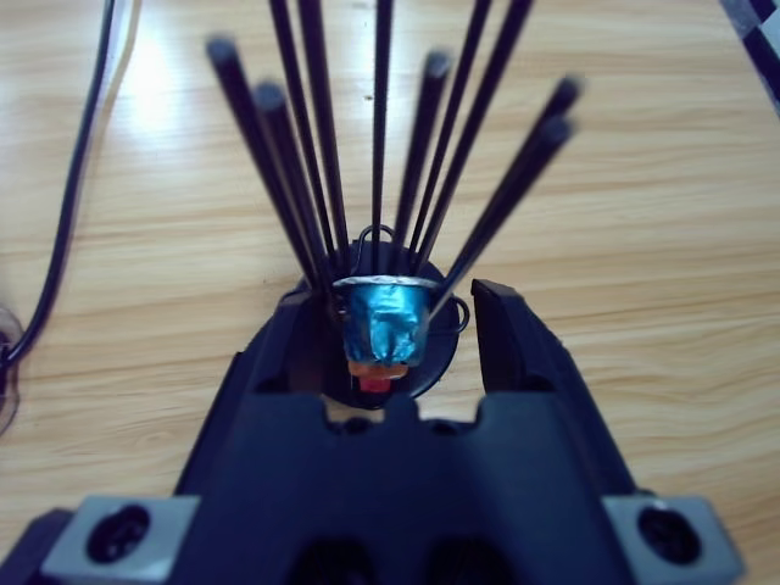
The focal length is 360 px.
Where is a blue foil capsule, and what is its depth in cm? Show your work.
Pixel: (388, 307)
Edges: (381, 364), (385, 276)
Span in the image = √((385 − 381)² + (364 − 276)²) = 88 px
True span ≈ 2.7 cm
Distance from the camera = focal length × true span / span in the image = 360 × 2.7 / 88 = 11.0 cm
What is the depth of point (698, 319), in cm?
25.9
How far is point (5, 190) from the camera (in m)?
0.240
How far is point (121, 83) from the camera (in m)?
0.268
